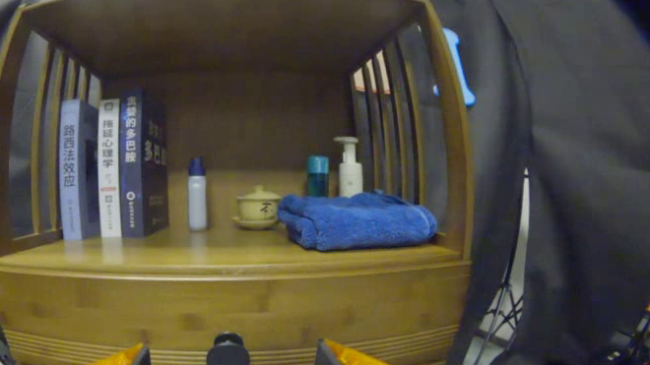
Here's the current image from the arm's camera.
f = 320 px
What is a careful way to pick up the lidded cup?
Grip the body gently and keep it upright so the lid stays on

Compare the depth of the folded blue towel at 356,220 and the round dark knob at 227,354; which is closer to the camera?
round dark knob

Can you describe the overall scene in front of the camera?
A wooden shelf unit with slatted sides holds upright books, several bottles, a small lidded cup on a saucer and a folded blue towel. Dark fabric hangs around the unit, and the orange-tipped jaws of a gripper show at the bottom edge.

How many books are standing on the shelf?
Three books

